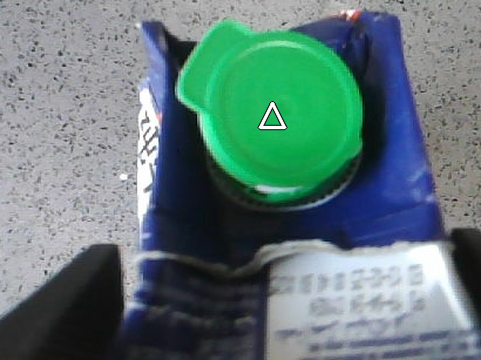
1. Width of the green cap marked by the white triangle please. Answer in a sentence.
I'd say 0.038 m.
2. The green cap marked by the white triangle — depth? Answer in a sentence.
The depth is 0.107 m.
